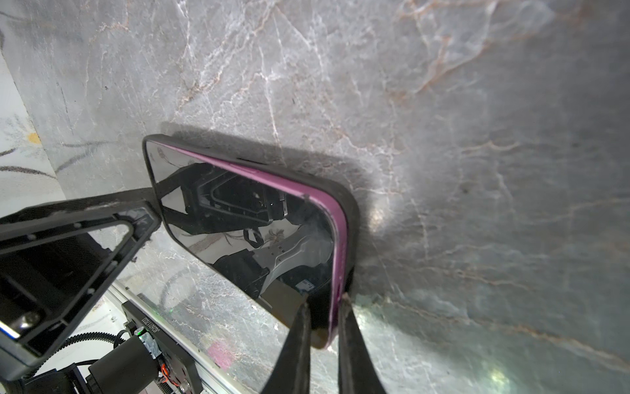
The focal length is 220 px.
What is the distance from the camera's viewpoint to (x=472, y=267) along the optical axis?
0.232 ft

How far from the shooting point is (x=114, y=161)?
21.8 centimetres

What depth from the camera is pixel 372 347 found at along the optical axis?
4.12 inches

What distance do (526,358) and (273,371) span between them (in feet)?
0.257

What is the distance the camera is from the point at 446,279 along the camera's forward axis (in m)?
0.076

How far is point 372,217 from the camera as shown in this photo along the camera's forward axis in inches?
3.32

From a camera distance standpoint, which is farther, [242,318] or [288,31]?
[242,318]

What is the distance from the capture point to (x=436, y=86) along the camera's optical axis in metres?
0.062

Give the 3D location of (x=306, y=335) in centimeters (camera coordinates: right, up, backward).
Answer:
(-0.6, -4.7, -7.7)

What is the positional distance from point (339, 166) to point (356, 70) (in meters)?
0.032

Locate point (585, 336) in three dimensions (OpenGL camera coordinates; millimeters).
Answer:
(71, -38, -61)

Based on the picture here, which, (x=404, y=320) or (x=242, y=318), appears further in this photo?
(x=242, y=318)

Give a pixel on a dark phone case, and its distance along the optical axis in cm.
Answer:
(351, 210), 8.6 cm

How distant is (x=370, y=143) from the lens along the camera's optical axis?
0.251 ft

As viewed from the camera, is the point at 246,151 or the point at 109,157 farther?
the point at 109,157

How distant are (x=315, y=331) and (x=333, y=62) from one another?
0.333 ft

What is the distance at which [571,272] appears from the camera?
0.191 ft

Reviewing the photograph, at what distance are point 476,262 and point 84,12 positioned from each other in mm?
276
